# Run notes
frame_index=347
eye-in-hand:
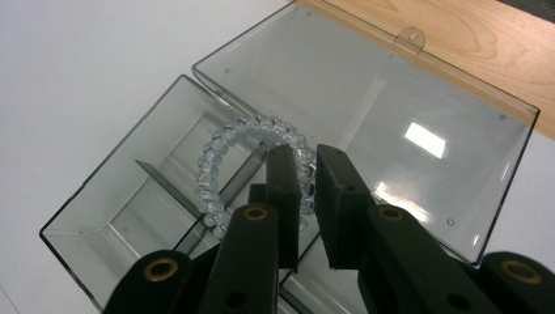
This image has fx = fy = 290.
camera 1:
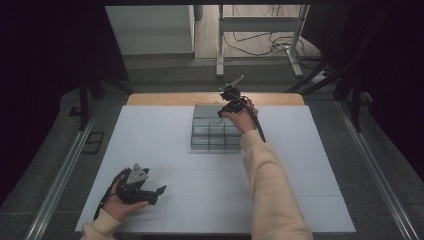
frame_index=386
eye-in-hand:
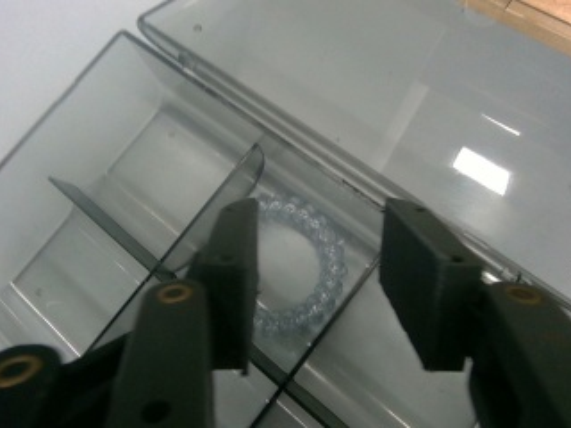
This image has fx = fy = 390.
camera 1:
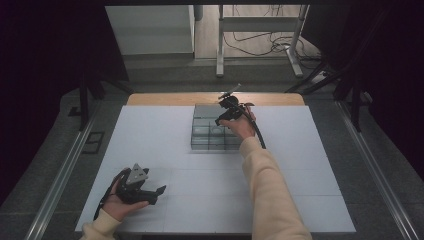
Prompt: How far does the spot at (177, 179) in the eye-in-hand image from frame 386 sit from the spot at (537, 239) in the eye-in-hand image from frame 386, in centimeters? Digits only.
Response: 14.5

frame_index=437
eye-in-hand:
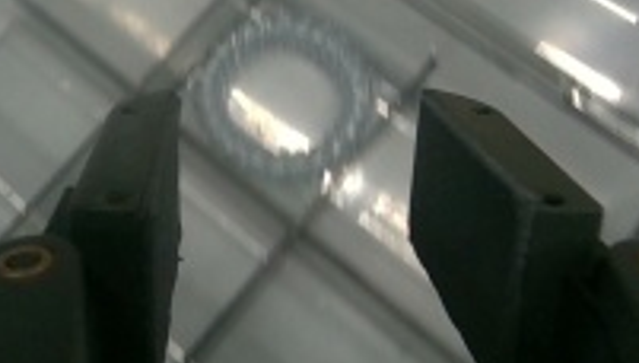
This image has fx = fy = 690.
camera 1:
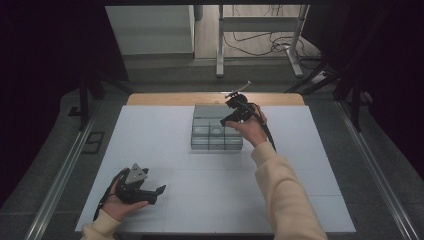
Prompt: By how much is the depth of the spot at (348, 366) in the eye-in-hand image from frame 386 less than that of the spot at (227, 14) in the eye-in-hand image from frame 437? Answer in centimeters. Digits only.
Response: 7.4

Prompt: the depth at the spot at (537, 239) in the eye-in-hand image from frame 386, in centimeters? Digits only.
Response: 14.5

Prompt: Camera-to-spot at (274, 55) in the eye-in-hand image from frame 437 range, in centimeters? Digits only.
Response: 21.4

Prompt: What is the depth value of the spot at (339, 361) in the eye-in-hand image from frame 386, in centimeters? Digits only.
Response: 14.2

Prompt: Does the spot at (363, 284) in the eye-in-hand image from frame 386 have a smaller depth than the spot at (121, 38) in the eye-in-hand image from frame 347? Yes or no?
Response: yes

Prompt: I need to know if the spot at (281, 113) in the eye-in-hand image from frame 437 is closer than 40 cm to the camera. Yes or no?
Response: yes

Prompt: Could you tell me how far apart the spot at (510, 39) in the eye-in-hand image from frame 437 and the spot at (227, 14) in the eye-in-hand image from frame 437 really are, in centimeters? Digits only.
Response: 8.8

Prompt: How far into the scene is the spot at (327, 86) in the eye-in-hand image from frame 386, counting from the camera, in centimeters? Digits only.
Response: 17.0

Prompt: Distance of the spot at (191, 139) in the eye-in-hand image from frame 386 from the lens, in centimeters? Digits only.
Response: 17.0

